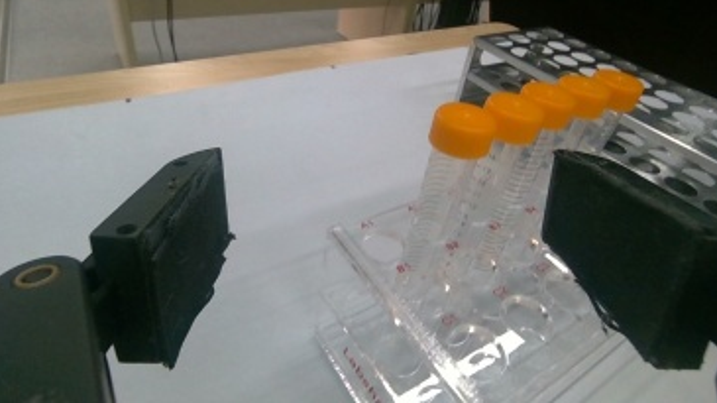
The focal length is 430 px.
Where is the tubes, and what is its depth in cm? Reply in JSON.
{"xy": [464, 128], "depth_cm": 13.7}
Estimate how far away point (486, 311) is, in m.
0.147
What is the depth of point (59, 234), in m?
0.235
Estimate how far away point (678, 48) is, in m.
1.014
